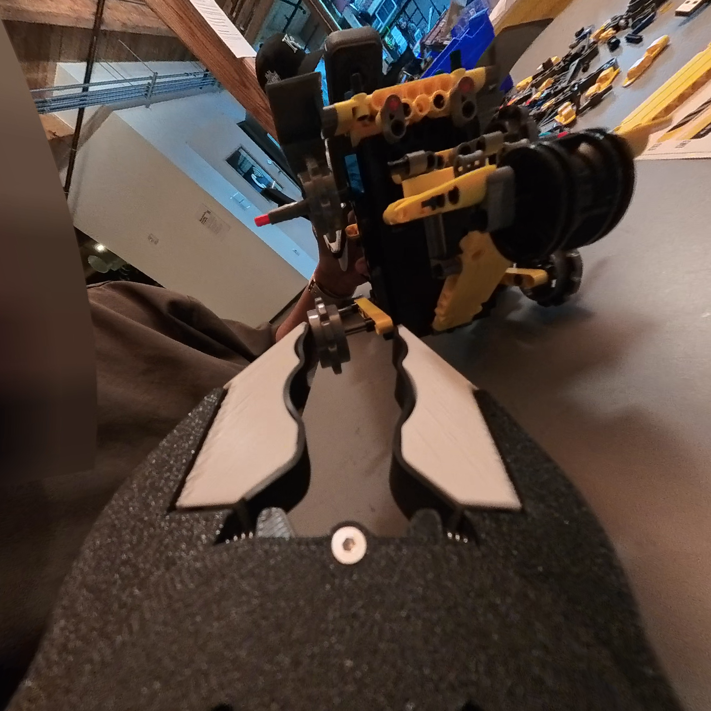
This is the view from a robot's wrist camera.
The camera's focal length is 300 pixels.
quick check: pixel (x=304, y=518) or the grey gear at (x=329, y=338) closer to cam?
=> The grey gear at (x=329, y=338).
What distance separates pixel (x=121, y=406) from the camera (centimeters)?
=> 30.1cm.
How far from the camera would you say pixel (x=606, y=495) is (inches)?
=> 4.2in.
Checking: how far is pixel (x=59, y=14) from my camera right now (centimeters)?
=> 252.9cm.
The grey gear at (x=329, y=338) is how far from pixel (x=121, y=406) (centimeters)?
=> 28.7cm.
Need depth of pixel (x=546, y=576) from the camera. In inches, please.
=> 2.0in.
